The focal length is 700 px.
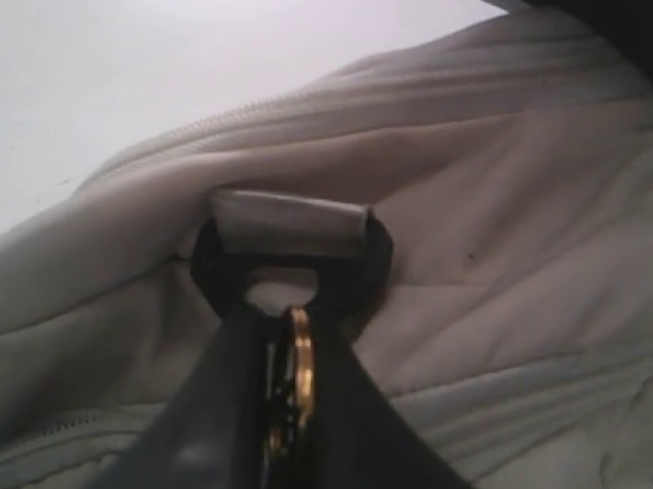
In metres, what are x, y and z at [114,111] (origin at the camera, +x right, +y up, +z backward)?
(-0.113, 0.070, -0.364)

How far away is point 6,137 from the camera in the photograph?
0.35 metres

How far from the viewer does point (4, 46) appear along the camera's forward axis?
0.38 m

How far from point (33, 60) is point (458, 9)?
243 mm

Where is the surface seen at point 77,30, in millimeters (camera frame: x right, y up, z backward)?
(-143, 123, -388)

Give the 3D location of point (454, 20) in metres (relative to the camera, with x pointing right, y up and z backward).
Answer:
(0.073, 0.128, -0.397)

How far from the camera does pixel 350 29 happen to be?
0.39 meters

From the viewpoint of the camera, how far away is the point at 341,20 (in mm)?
395

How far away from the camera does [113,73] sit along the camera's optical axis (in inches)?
14.78

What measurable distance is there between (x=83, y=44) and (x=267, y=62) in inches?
4.16

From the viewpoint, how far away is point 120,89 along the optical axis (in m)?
0.37

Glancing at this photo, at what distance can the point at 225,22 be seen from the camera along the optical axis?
394mm

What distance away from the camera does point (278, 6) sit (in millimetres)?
400

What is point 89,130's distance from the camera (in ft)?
1.18
